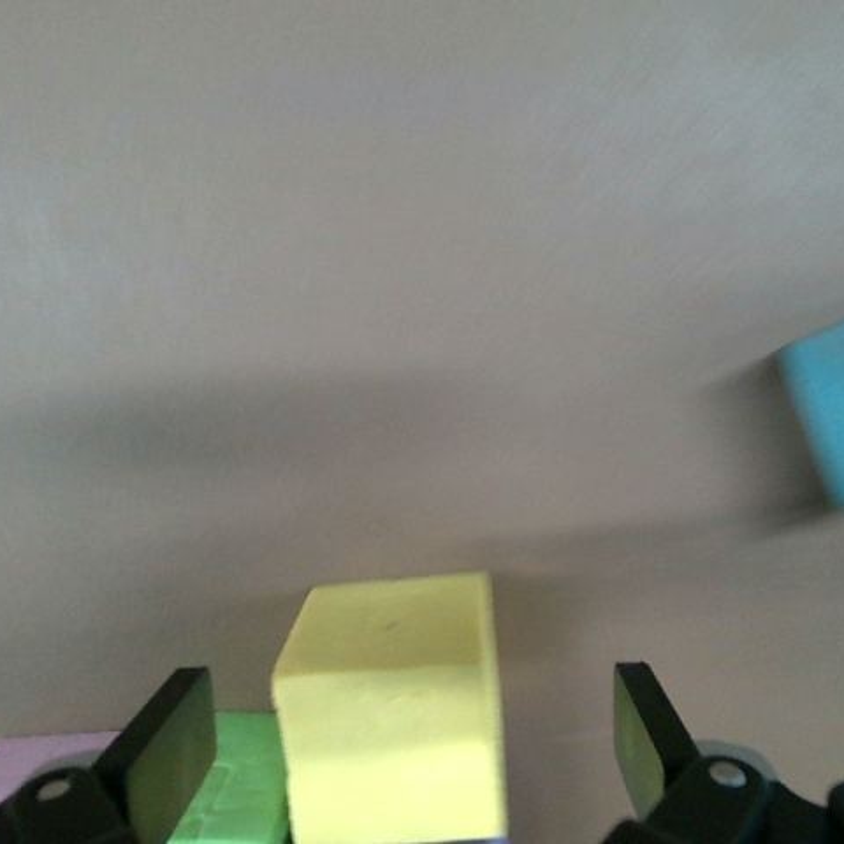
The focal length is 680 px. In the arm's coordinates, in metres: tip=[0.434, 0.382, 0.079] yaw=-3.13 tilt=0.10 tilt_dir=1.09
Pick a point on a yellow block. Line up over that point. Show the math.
Yellow block: pixel (384, 684)
Spot straight below the gripper: (439, 545)
Offset right in the picture ~ -0.010 m
Offset up in the picture ~ -0.015 m
Picture right, in the arm's axes = (cos(yaw), sin(yaw)) = (cos(-3.13), sin(-3.13)) = (-1.000, -0.012)
Picture up, in the arm's axes = (-sin(yaw), cos(yaw)) = (0.012, -1.000)
Move = offset right * picture right + offset up * picture up = -0.010 * (-1.000, -0.012) + (-0.015) * (0.012, -1.000) = (0.010, 0.015) m
Goal = tip + move = (0.434, 0.382) + (0.010, 0.015) = (0.444, 0.397) m
Length of the move = sqrt(0.010**2 + 0.015**2) = 0.018 m
Already lined up (within 0.02 m)? 0.018 < 0.02, so yes
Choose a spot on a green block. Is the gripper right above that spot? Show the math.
Green block: pixel (236, 807)
Spot straight below the gripper: (439, 545)
Offset right in the picture ~ -0.061 m
Offset up in the picture ~ -0.067 m
Picture right, in the arm's axes = (cos(yaw), sin(yaw)) = (cos(-3.13), sin(-3.13)) = (-1.000, -0.012)
Picture up, in the arm's axes = (-sin(yaw), cos(yaw)) = (0.012, -1.000)
Move = offset right * picture right + offset up * picture up = -0.061 * (-1.000, -0.012) + (-0.067) * (0.012, -1.000) = (0.060, 0.068) m
Goal = tip + move = (0.434, 0.382) + (0.060, 0.068) = (0.494, 0.450) m
Length of the move = sqrt(0.060**2 + 0.068**2) = 0.091 m
Lined up (within 0.02 m)? 0.091 >= 0.02, so no
